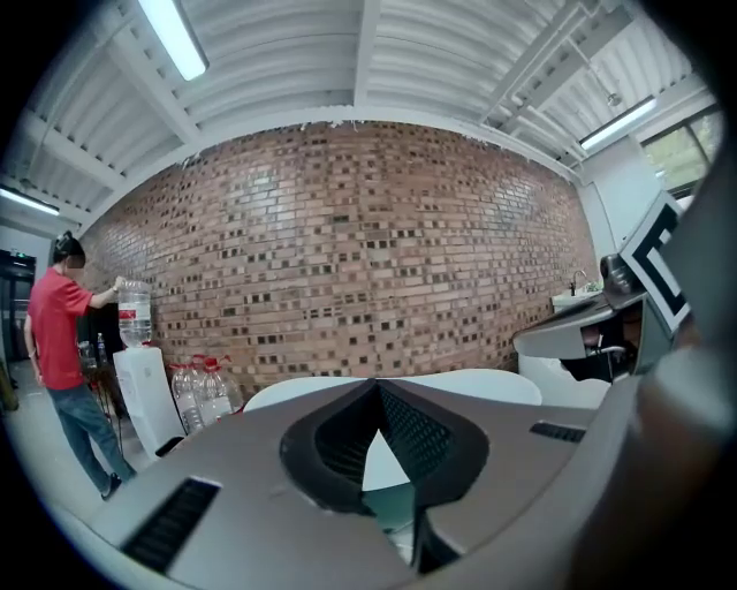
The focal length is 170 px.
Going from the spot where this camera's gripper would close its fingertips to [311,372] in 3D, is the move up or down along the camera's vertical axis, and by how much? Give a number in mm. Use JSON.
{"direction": "down", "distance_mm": 444}

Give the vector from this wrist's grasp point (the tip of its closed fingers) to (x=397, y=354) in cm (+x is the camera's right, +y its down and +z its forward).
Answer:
(14.5, 34.5, 91.0)

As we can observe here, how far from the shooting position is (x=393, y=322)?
1.03 meters

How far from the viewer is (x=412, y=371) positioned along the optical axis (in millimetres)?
1024

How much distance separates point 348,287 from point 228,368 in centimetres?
94.9

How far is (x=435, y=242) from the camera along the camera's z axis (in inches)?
43.58

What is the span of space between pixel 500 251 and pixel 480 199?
44.7cm

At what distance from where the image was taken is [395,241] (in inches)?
42.10

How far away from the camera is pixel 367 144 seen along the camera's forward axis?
3.619 ft

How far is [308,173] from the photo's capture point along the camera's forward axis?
102.9 centimetres

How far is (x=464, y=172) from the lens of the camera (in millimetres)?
1198

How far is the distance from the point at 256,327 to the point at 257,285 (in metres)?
0.26

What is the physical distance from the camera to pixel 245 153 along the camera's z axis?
3.214 ft

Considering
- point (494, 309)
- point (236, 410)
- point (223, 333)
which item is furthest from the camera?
point (494, 309)

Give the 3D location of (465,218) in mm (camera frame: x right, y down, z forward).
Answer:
(688, -522, 1159)

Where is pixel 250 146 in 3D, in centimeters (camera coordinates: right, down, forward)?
(-96.9, -112.7, 98.7)

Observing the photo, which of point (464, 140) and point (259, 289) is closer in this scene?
point (259, 289)

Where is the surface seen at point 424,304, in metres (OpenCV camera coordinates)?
(0.321, 0.099, 1.064)

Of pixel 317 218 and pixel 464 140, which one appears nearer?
pixel 317 218

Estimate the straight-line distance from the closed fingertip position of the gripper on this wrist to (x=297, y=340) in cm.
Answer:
98.4

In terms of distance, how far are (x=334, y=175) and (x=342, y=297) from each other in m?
0.82

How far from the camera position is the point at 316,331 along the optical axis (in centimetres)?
97.0

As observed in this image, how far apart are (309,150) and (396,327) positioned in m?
1.39

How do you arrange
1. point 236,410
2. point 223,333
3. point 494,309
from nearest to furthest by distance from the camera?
point 236,410, point 223,333, point 494,309

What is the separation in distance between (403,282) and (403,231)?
33.5 cm

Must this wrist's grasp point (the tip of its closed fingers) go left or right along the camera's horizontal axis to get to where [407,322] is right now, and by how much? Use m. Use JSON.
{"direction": "right", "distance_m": 0.201}

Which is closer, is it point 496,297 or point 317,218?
point 317,218
